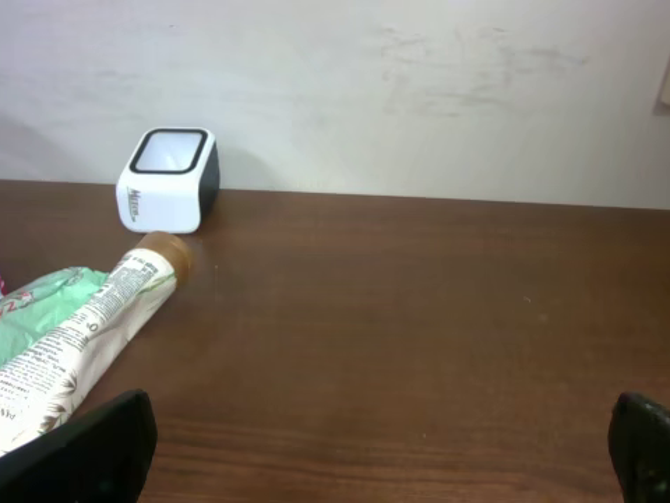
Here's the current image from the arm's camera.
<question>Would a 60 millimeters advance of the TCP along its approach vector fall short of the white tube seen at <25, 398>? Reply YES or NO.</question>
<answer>YES</answer>
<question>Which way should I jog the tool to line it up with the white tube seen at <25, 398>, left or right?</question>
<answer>left</answer>
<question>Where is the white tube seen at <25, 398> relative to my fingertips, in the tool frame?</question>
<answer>left 209 millimeters; down 119 millimeters; forward 131 millimeters</answer>
